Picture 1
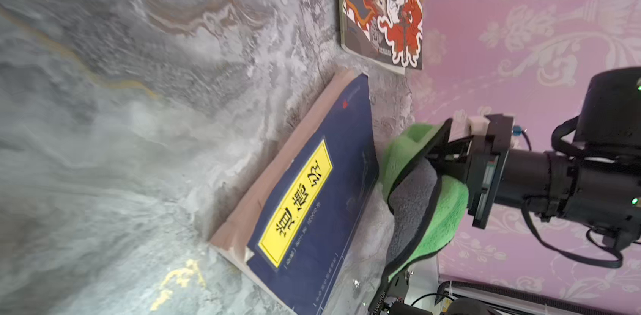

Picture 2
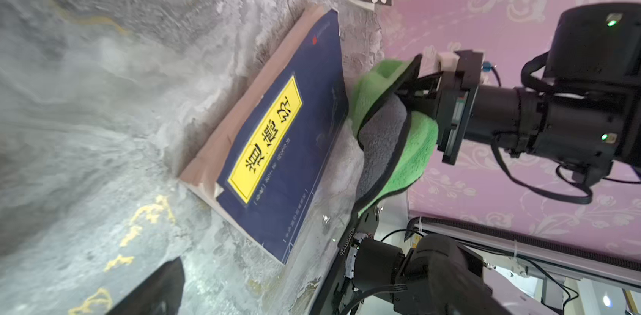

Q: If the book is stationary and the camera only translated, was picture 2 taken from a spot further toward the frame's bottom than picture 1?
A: Yes.
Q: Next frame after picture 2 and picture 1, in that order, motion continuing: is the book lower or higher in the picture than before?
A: Lower.
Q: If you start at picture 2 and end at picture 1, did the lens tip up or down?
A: Up.
